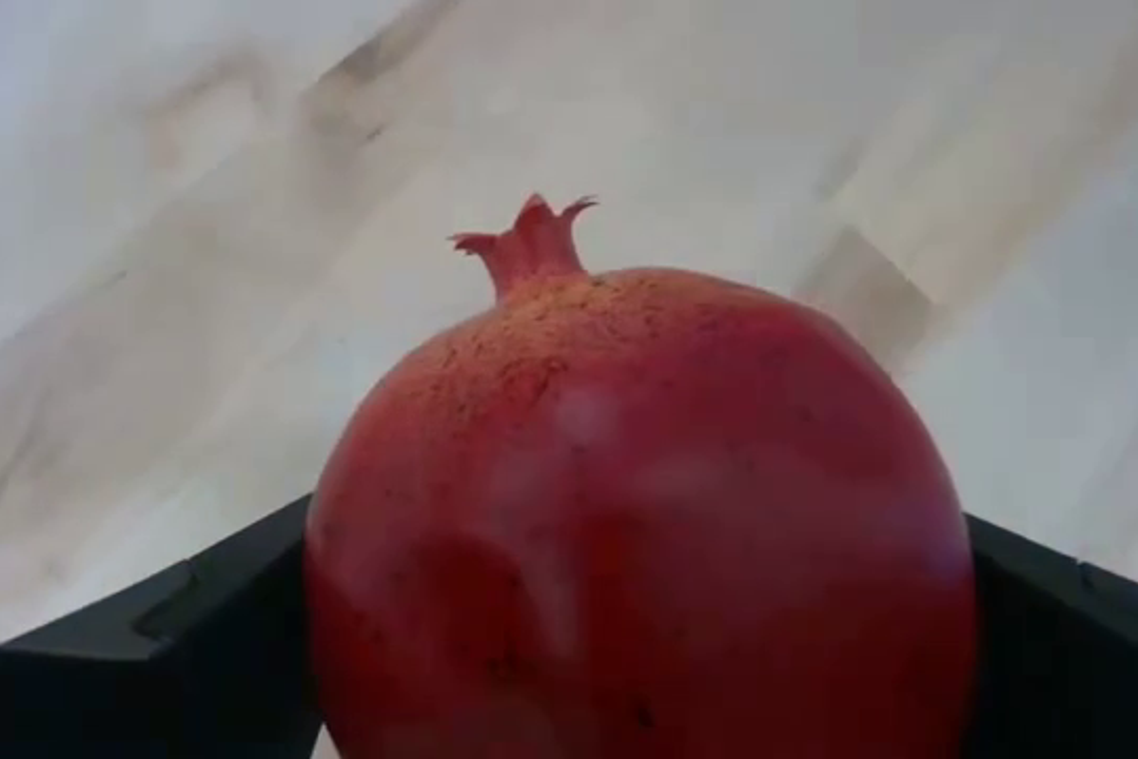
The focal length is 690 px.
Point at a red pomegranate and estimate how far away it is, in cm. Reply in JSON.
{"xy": [641, 526], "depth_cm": 6.4}
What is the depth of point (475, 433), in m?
0.067
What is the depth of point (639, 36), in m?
0.150
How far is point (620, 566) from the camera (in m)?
0.063
